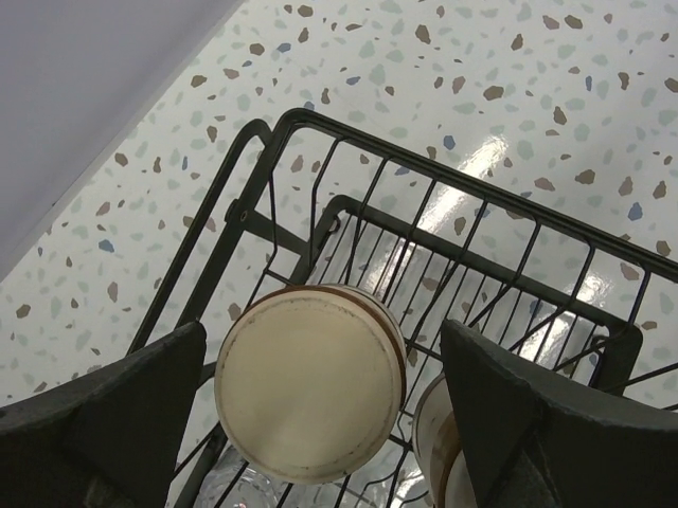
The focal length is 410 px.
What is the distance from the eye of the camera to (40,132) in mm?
426

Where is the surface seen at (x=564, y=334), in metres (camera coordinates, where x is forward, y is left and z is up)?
(0.392, -0.209, -0.074)

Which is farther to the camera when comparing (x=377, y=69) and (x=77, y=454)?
(x=377, y=69)

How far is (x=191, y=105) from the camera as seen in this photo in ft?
1.563

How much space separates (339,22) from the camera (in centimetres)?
46.6

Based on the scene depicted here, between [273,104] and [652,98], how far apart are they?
0.393 m

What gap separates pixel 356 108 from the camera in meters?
0.450

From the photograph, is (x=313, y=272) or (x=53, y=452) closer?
(x=53, y=452)

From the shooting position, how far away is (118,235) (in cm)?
46.7

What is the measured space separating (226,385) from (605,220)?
40.5cm

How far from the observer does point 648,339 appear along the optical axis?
15.12 inches

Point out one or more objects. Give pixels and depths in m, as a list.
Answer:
- upturned tan cup [309, 384]: 0.137 m

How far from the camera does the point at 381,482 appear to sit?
0.398 metres

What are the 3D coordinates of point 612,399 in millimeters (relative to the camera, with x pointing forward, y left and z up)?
(78, -51, -27)

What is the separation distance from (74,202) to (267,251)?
0.245 m

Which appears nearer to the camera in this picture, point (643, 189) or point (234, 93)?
point (643, 189)

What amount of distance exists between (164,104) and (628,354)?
533 mm

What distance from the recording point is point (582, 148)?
0.414 metres
